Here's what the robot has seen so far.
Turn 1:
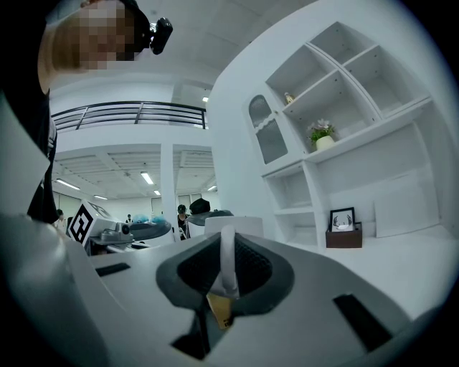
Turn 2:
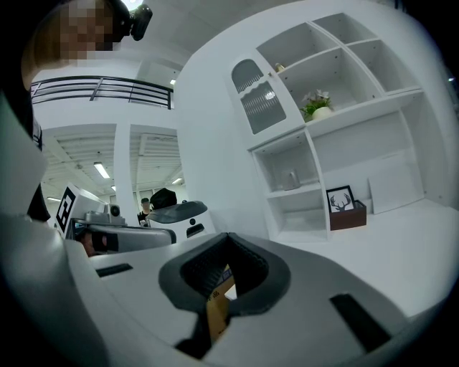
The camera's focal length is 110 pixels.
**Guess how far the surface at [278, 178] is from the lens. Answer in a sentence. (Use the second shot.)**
It's about 0.70 m away.

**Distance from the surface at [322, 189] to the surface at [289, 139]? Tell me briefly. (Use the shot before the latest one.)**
About 0.37 m apart.

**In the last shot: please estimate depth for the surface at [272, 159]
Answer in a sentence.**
I'd say 0.70 m.

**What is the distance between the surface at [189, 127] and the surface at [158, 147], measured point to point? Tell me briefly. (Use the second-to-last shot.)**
About 0.77 m apart.

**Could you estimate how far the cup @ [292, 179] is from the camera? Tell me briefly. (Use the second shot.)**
Depth: 0.46 m.

